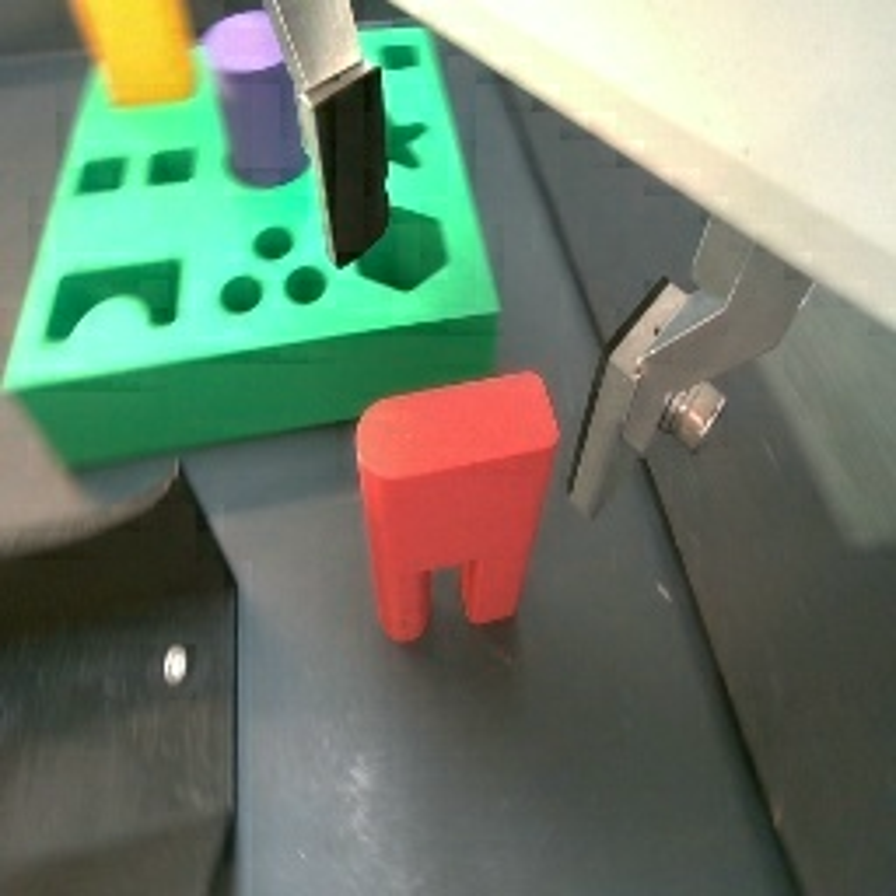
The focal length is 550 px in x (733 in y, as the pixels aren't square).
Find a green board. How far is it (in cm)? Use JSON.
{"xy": [131, 355], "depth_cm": 25.1}
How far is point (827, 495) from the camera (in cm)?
21.7
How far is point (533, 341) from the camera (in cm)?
32.7
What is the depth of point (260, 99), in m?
0.278
